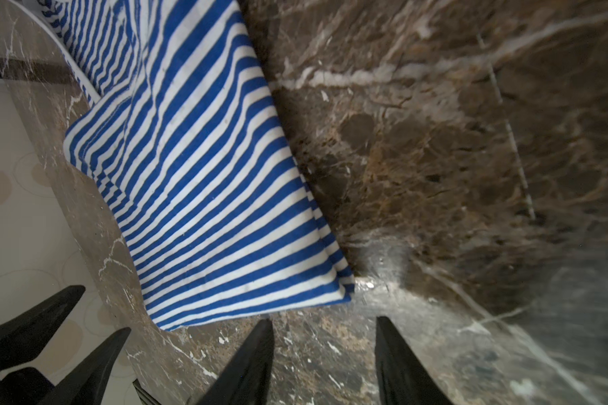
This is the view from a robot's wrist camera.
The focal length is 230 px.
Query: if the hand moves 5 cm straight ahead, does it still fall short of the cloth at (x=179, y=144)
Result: yes
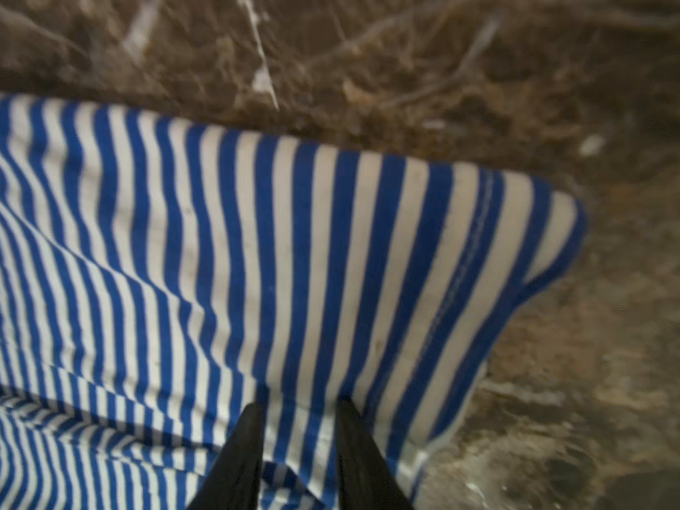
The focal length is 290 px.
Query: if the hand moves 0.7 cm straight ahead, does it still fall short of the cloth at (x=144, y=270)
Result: yes
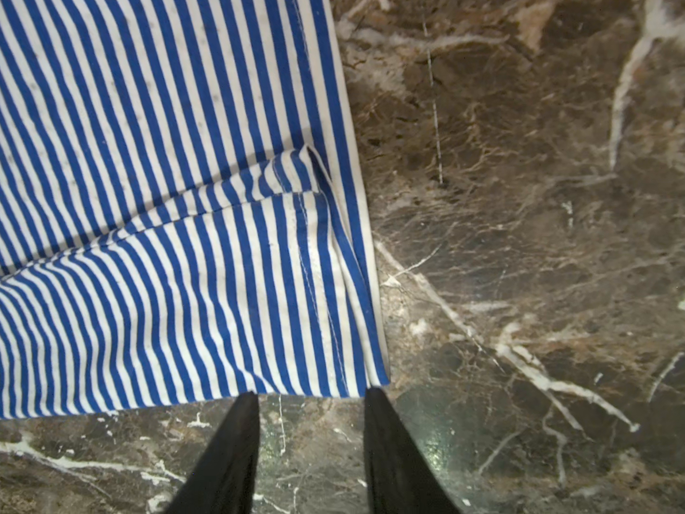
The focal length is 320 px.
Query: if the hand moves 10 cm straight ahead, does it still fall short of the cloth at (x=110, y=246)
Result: no
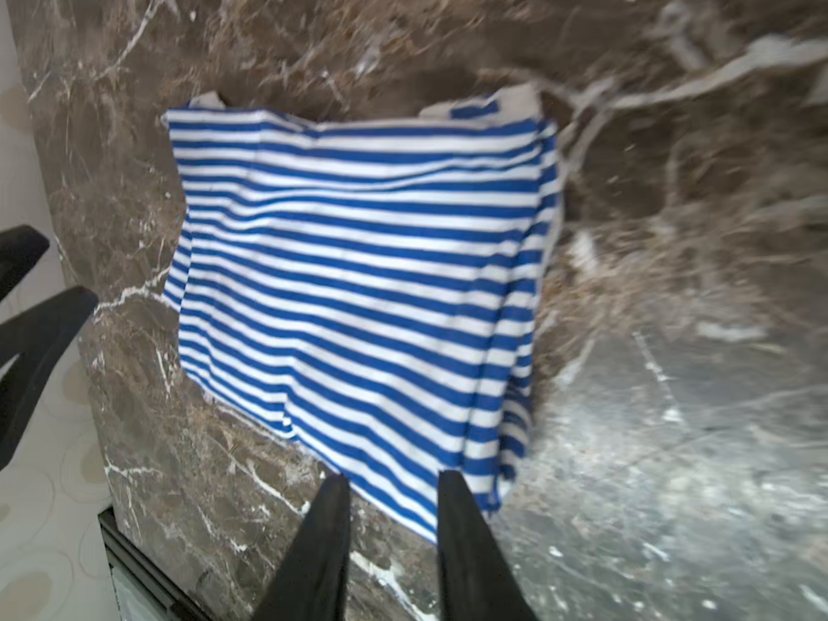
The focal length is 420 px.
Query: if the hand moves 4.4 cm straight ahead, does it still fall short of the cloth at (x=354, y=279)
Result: yes
